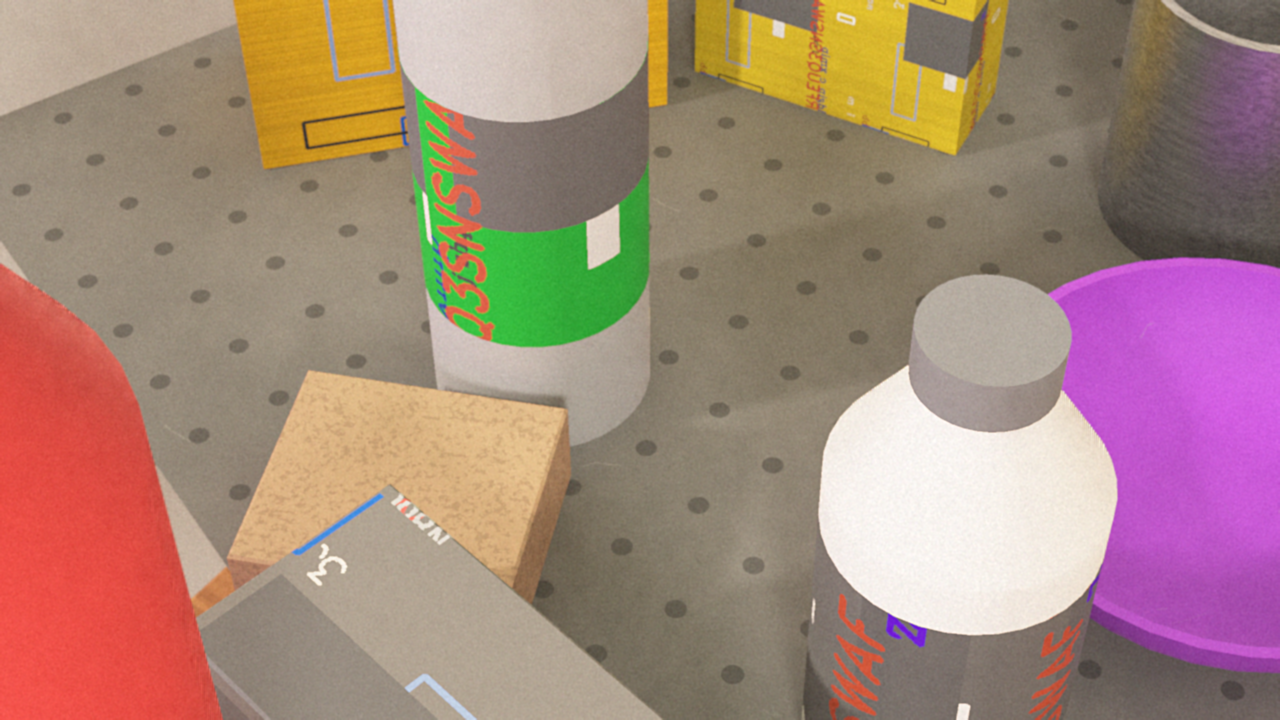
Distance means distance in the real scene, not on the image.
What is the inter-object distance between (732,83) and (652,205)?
63 mm

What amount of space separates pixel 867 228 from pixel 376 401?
167 mm

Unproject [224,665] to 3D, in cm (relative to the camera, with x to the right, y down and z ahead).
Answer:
(-8.7, 6.4, 44.3)

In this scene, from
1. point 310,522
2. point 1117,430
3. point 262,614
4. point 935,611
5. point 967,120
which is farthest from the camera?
point 967,120

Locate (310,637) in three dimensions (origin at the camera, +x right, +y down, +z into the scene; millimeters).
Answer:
(-70, 59, 447)

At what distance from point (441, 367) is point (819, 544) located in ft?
0.521

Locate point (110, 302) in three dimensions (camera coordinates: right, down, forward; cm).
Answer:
(-15.3, -1.7, 61.2)

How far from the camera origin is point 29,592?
0.240 metres

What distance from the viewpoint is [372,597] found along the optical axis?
0.455m

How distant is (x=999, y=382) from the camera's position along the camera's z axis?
1.296 feet

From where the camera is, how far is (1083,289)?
0.564 meters

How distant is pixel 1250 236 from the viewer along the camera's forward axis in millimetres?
598

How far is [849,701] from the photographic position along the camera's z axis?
46.0 cm

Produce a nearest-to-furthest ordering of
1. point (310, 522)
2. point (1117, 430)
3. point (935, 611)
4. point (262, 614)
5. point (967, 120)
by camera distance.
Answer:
1. point (935, 611)
2. point (262, 614)
3. point (310, 522)
4. point (1117, 430)
5. point (967, 120)

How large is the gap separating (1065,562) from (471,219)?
174 millimetres

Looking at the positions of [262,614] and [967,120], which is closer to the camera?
[262,614]

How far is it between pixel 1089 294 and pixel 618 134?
0.144 metres

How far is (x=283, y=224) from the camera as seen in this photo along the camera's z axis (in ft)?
2.081

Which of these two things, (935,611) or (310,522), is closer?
(935,611)

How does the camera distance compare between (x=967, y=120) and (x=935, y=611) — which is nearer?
(x=935, y=611)

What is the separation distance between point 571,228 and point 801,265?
0.404ft

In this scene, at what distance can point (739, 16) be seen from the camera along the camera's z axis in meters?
0.657

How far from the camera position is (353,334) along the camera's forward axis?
1.976 feet
